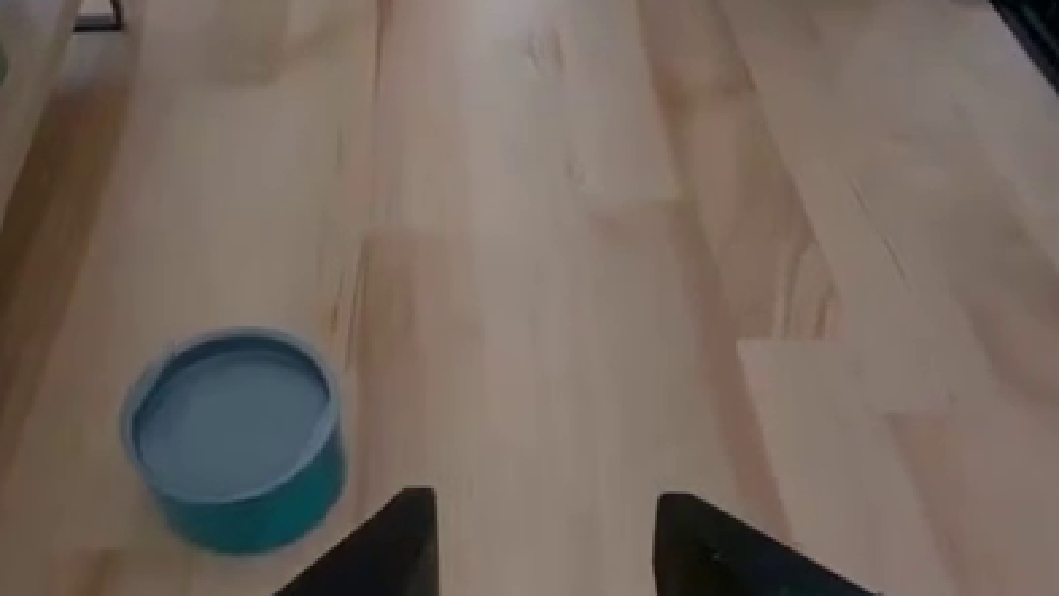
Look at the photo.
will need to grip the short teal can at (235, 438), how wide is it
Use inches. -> 2.3 inches
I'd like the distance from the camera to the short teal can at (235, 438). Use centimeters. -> 25.8 centimeters
